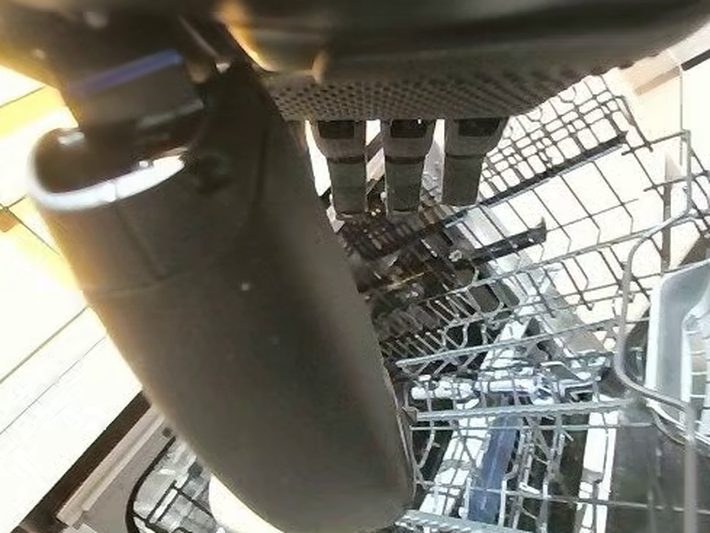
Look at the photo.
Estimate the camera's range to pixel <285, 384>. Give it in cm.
The camera is 6.6 centimeters from pixel <285, 384>.
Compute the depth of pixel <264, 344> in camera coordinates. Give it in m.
It's roughly 0.062 meters from the lens.
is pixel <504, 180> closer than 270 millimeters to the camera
No
